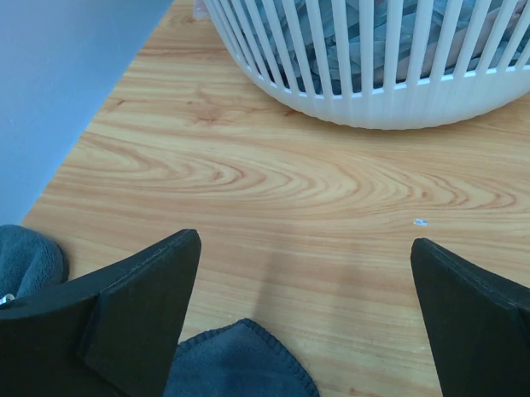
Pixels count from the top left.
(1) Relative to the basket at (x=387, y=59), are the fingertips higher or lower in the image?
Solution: lower
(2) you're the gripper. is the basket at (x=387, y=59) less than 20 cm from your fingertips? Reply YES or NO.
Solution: YES
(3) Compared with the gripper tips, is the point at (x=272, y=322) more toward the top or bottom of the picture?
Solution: bottom
